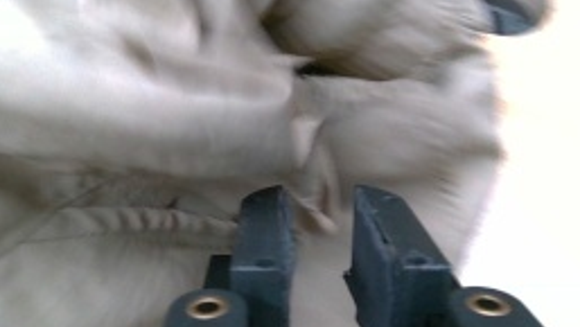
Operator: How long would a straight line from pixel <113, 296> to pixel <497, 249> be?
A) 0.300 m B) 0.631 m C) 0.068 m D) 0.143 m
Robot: D
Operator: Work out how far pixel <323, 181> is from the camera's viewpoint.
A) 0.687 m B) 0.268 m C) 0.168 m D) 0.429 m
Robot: C
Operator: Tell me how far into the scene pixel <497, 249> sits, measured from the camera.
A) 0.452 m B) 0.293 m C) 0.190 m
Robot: C
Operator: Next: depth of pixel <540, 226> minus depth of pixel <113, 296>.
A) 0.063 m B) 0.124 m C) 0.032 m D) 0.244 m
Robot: C
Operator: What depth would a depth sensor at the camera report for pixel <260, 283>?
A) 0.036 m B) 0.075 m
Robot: B
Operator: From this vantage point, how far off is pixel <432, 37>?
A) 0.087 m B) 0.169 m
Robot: B
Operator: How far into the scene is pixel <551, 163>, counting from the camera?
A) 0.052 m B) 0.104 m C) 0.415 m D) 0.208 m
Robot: D
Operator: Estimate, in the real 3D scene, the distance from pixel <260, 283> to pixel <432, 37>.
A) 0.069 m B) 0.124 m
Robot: B
